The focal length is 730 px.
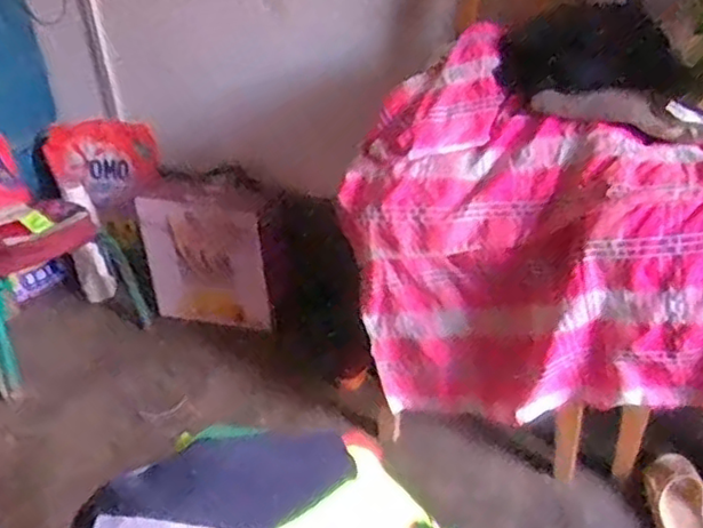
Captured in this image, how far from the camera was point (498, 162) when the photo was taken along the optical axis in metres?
1.078

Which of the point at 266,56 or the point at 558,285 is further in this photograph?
the point at 266,56

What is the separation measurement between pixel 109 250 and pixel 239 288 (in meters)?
0.280

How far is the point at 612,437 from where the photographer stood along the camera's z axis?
1214mm

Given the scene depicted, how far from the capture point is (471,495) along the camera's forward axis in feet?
3.905

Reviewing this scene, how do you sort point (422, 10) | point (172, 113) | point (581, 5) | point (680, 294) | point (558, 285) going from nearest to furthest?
point (680, 294) < point (558, 285) < point (581, 5) < point (422, 10) < point (172, 113)

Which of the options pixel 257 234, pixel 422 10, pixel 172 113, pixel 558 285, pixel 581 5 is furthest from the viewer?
pixel 172 113

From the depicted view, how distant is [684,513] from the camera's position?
3.698 ft

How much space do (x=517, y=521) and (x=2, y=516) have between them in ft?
2.884

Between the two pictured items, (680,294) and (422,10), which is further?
(422,10)

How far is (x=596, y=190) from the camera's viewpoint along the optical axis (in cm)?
98.0

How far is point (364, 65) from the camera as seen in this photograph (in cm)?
166.8

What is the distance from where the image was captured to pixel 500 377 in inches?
46.83

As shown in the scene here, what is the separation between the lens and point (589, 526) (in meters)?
1.150

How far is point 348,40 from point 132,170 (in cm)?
65.5

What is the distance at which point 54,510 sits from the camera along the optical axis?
4.416 ft

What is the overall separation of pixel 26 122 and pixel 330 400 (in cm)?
110.5

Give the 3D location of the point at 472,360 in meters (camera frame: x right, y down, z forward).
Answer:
(0.205, 0.162, 1.197)

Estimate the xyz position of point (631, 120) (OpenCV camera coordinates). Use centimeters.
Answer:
(41.3, -21.2, 103.8)

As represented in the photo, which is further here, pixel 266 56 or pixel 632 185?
pixel 266 56

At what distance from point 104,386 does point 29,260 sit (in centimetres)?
29.9

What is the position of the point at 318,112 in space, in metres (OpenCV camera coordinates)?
(-0.069, -0.359, 1.806)

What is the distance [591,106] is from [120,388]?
3.473 feet
